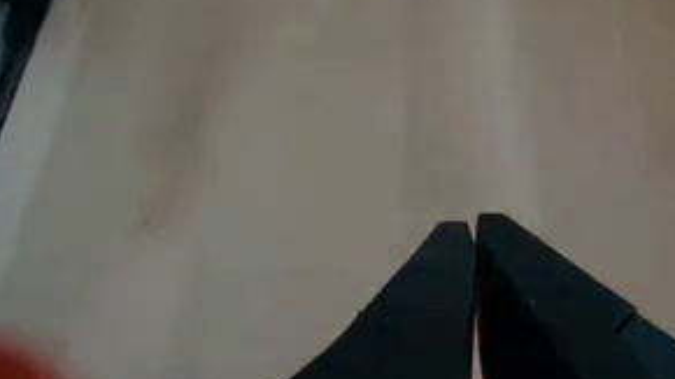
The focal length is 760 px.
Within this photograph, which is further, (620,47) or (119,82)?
(119,82)

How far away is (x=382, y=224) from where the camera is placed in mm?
276

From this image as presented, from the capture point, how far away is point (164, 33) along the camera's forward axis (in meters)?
0.383

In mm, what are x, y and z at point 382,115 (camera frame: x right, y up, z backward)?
(19, 30, -301)

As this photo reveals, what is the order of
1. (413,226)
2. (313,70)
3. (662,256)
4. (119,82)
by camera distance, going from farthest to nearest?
(119,82) > (313,70) > (413,226) > (662,256)

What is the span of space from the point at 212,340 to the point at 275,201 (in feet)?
0.186

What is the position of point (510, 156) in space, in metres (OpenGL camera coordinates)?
(0.063, 0.012, -0.269)

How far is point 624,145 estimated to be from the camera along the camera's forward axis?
0.253m

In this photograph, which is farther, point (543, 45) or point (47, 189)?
point (47, 189)

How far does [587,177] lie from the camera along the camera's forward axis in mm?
253

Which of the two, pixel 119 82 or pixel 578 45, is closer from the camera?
pixel 578 45

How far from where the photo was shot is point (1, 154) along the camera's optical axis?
38.3 centimetres

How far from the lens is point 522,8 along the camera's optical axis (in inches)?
11.83

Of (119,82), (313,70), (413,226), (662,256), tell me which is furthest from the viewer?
(119,82)

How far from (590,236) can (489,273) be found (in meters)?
0.170

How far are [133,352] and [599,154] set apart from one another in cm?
18.3

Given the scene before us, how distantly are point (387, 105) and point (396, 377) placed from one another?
0.808 feet

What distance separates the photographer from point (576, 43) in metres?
0.282

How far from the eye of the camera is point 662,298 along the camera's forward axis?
224 millimetres

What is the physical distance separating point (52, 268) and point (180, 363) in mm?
84

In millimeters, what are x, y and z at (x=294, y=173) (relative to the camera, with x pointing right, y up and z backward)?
(-16, 7, -305)

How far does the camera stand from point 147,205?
1.072ft
